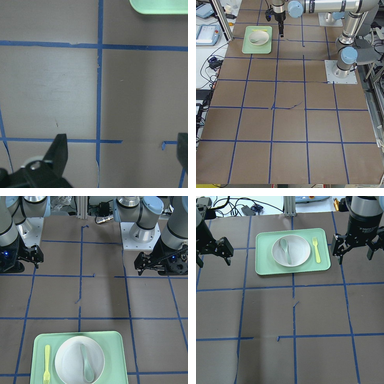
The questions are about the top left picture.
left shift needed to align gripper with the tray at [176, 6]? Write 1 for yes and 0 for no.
0
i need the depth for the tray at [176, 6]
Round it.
Around 36 centimeters.
